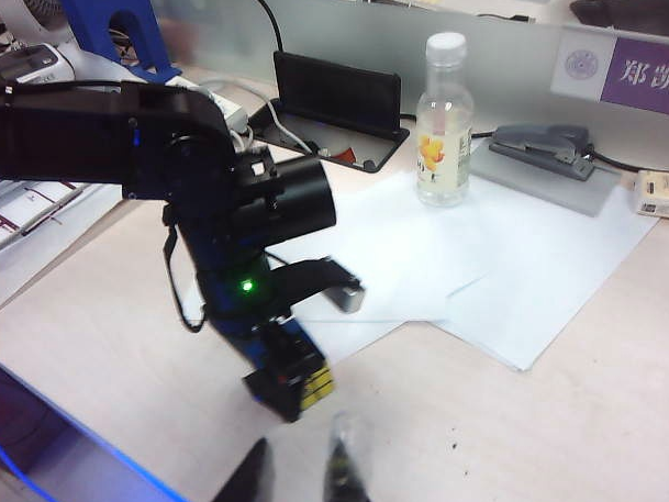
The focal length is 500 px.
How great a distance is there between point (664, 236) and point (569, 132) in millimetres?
170

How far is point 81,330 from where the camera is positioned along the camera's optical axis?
0.581m

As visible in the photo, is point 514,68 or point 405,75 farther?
point 405,75

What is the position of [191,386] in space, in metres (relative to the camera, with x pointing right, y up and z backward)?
(-0.145, -0.138, -0.514)

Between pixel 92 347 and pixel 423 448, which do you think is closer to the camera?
pixel 423 448

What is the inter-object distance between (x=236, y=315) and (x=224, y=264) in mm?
47

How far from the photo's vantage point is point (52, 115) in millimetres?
283

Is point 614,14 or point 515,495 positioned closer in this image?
point 515,495

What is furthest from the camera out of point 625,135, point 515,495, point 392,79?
point 392,79

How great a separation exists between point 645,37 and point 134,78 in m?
0.746

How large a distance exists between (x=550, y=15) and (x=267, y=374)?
2.586 ft

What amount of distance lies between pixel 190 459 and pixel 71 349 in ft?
0.676

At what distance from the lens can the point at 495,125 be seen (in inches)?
28.58

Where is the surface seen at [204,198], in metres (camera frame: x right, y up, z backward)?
(-0.086, 0.035, -0.335)

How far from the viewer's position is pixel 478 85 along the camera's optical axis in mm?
698

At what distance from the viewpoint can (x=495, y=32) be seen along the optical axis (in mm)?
634

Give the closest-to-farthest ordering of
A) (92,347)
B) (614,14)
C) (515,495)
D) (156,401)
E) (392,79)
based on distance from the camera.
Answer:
(515,495), (156,401), (92,347), (392,79), (614,14)

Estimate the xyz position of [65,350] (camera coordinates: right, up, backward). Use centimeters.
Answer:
(-29.8, -11.1, -56.4)

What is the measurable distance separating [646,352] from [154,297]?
0.534m

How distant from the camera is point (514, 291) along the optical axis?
1.792ft

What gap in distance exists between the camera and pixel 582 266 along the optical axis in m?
0.559

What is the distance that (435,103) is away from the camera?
1.846ft

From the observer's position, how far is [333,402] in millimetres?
483
